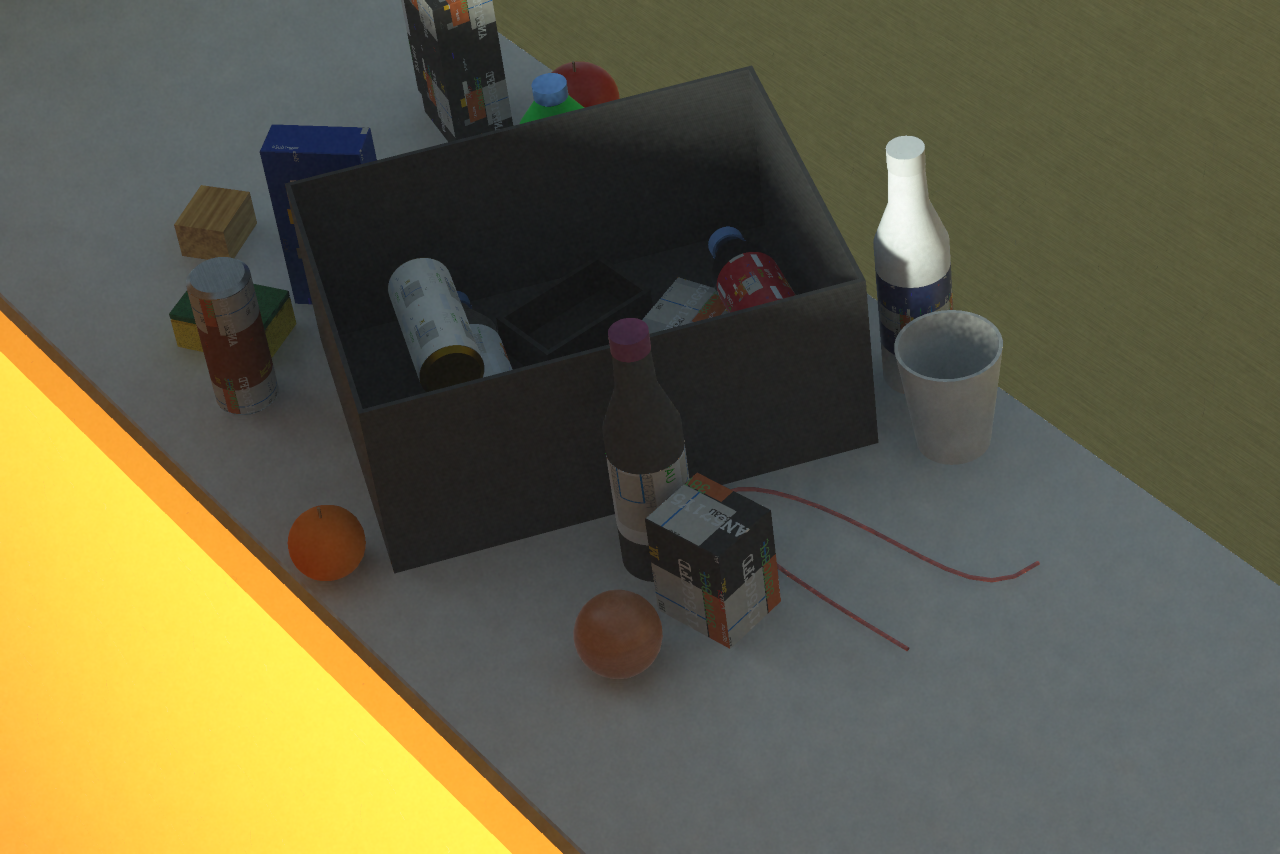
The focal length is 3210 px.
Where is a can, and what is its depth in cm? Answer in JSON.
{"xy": [232, 335], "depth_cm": 261.5}
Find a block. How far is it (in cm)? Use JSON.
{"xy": [215, 223], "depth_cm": 281.5}
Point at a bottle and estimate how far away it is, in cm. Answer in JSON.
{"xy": [908, 252], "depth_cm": 251.0}
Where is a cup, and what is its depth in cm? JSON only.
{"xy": [950, 382], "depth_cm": 246.7}
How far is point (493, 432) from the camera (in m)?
2.454
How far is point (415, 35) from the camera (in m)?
2.888
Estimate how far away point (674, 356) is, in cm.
245.4
